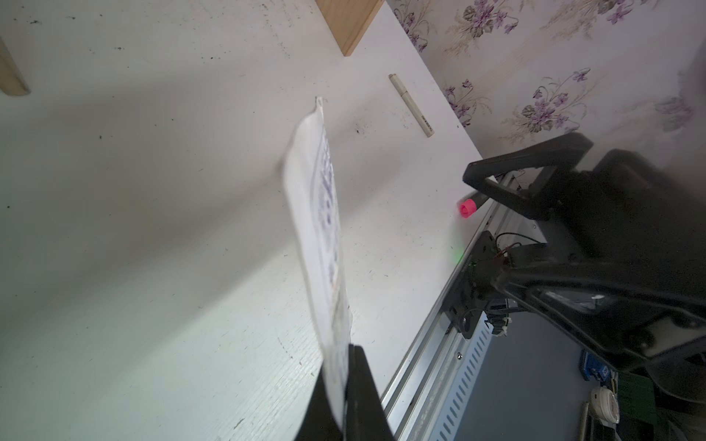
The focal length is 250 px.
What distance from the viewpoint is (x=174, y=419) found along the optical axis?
0.210 metres

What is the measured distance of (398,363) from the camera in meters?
0.332

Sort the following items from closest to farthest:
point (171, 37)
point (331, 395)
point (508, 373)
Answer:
1. point (331, 395)
2. point (171, 37)
3. point (508, 373)

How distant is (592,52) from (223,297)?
0.703 meters

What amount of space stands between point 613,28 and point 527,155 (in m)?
0.481

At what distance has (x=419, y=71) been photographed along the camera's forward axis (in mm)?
524

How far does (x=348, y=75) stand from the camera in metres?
0.413

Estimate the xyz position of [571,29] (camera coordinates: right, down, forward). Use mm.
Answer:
(407, -321, 451)

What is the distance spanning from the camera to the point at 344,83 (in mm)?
405

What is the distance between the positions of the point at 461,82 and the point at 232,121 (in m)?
0.547

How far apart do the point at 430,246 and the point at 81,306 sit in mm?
414

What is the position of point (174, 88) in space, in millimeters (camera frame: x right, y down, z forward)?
(-191, -133, 272)

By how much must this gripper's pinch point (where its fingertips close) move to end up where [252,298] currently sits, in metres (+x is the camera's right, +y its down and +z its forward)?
(-0.102, 0.029, 0.167)

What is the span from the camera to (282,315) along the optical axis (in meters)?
0.273

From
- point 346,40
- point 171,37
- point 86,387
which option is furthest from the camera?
point 346,40

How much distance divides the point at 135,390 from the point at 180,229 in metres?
0.130

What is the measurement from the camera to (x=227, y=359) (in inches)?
9.40

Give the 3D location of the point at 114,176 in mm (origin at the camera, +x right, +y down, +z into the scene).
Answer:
(-215, -35, 228)

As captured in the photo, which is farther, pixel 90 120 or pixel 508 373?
pixel 508 373

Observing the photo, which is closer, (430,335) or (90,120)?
(90,120)

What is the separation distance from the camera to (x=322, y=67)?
1.275ft

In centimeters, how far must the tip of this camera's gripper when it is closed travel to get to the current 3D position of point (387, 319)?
26.4

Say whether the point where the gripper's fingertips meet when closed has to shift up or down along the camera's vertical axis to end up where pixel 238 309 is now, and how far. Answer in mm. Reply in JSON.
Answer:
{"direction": "down", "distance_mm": 37}

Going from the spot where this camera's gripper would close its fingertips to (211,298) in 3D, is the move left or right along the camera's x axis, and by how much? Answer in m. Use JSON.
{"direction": "left", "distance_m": 0.134}

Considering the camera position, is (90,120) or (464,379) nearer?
(90,120)

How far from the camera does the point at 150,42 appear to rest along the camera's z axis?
0.270m

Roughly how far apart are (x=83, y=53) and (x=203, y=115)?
0.354ft
